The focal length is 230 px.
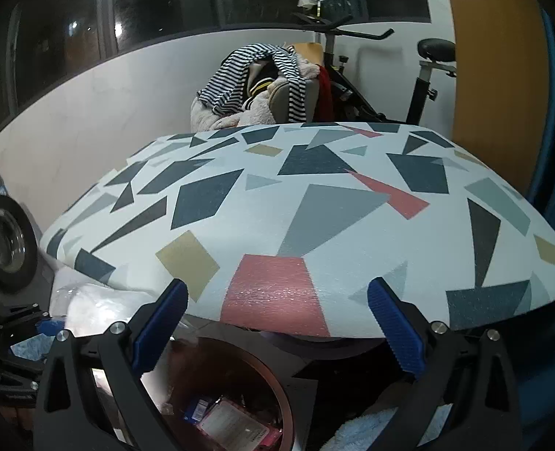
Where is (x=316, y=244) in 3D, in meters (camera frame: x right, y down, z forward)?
(0.037, 0.018, 0.208)

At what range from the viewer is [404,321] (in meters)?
0.07

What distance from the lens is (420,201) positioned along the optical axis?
0.24 meters

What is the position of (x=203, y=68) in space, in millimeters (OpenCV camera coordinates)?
(-419, -879, 994)

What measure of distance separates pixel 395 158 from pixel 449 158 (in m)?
0.13

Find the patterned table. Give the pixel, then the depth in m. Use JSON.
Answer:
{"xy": [315, 211], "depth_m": 0.249}

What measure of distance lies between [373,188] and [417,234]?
0.317ft

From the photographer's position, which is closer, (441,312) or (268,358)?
(441,312)

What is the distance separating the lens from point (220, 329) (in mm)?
653

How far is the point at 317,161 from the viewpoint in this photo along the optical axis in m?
0.36

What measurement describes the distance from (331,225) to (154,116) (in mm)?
1200

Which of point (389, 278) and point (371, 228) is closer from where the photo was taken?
point (389, 278)

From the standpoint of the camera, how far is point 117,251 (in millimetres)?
237

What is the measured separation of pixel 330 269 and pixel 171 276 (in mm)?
149

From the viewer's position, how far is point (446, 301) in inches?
5.28

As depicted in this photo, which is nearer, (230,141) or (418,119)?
(230,141)

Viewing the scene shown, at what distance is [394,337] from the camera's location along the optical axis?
80mm

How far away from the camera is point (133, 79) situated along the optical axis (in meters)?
0.81
